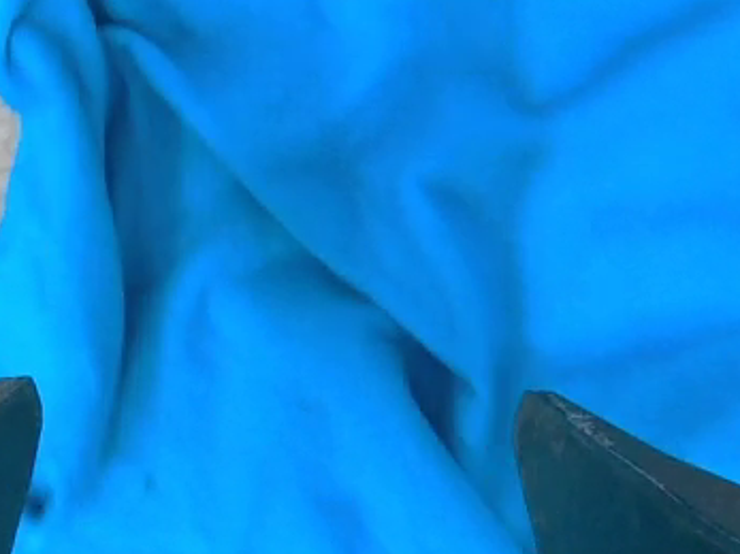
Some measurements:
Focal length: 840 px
- Range to the point at (148,113)? Answer in a sentence.
- The picture puts the point at (148,113) at a depth of 7.7 inches.
- How far does the point at (512,382) lie from the point of view of this shot? Answer in a sentence.
- From the lens, the point at (512,382) is about 7.7 inches away.
- Work out how far the point at (105,282) is from the camera's viewpoint. Answer in a sentence.
- The distance between the lens and the point at (105,282) is 7.8 inches.
- please estimate depth for the point at (1,35)
Answer in a sentence.
- The depth at the point at (1,35) is 7.5 inches.
- I want to know how far the point at (1,35) is from the point at (512,382). Answer in a sentence.
- Taking depth into account, the point at (1,35) and the point at (512,382) are 5.7 inches apart.
- Kindly provide the distance between the point at (148,113) and the point at (105,282). Answer in a sentence.
- The distance of the point at (148,113) from the point at (105,282) is about 1.6 inches.
- how far is the point at (557,237) from the point at (506,133) in real life
Answer in a sentence.
- Measured point to point, the point at (506,133) and the point at (557,237) are 1.0 inches apart.
